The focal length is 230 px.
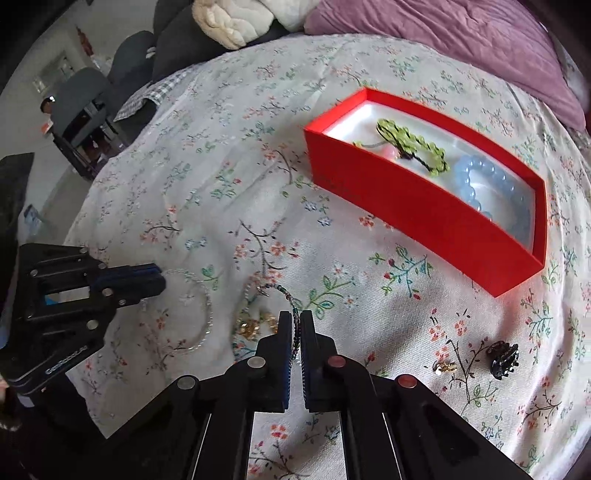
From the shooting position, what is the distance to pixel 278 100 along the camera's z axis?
0.251 meters

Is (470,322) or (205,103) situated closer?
(470,322)

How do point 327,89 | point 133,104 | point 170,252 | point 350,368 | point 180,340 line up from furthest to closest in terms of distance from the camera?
point 133,104
point 327,89
point 170,252
point 180,340
point 350,368

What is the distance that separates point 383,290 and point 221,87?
1.501 ft

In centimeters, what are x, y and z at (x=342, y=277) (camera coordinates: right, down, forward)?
(3.0, 1.1, 14.4)

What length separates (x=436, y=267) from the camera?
0.133 meters

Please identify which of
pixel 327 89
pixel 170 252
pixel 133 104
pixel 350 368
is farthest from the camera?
pixel 133 104

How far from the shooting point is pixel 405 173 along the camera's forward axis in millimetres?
109

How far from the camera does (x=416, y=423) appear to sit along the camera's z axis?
0.044 meters

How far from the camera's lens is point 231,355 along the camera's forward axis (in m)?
0.138

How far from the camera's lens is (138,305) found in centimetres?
16.2

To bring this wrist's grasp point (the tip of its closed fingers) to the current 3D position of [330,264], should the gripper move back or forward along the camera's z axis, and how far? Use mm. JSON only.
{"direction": "forward", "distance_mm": 20}

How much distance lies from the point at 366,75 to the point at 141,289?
362 mm

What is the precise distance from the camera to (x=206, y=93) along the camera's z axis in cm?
34.7

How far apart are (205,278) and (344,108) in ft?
0.574

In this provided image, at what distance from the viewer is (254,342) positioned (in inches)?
5.55

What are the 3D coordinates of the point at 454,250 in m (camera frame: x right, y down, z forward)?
(0.102, -0.006, 0.121)

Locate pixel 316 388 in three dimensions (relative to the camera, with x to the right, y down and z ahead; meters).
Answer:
(0.007, 0.042, 0.066)

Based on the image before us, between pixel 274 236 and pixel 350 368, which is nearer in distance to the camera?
pixel 350 368

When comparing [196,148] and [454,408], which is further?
[196,148]

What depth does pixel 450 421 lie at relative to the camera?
0.043m

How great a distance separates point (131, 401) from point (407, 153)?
11.60 inches

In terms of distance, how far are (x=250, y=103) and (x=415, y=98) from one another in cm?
22.4

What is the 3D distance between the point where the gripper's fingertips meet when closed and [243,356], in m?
0.045

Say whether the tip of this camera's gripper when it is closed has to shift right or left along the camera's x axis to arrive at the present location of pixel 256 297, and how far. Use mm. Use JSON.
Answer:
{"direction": "left", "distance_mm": 28}

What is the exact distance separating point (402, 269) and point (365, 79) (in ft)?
0.892

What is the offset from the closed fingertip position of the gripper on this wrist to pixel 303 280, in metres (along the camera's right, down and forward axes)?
(0.003, -0.023, 0.021)
